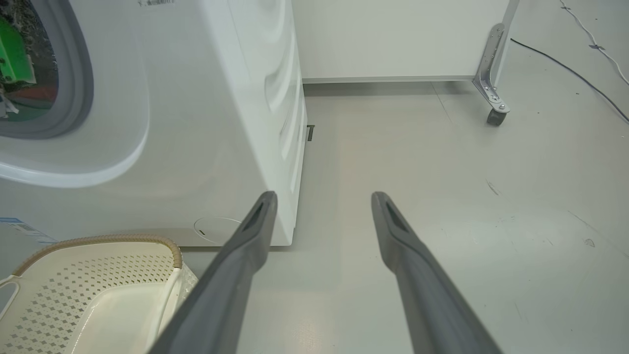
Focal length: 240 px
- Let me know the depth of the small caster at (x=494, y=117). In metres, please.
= 0.662
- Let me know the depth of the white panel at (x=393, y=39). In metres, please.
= 0.684
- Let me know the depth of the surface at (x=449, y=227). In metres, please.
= 0.474
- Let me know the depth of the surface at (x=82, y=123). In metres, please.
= 0.266
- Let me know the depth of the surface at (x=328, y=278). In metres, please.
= 0.423
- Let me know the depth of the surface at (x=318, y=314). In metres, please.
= 0.383
